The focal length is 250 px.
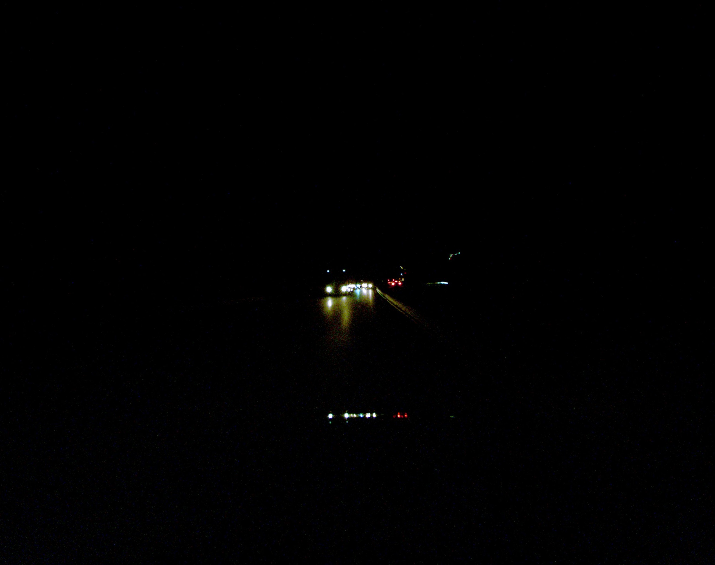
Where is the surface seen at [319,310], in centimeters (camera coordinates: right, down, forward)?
(-241, 155, 1548)

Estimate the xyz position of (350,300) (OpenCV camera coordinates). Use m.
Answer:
(-0.73, 1.36, 22.45)

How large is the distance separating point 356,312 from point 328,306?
5.11 metres

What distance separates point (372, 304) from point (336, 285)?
12.9 m

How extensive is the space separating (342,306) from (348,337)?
369 inches

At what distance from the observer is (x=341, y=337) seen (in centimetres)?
756

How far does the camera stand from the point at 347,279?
31.3m

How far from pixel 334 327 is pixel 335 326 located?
0.39 ft

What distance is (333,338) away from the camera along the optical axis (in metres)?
7.52

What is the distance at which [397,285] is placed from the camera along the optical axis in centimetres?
5179

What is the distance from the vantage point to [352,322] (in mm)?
10179

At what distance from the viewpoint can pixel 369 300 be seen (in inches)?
895

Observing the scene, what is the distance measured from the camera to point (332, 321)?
10827 mm

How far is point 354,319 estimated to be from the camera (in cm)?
1128

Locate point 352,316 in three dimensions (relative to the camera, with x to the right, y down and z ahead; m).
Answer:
(-0.34, 1.51, 12.38)

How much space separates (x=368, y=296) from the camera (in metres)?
28.1
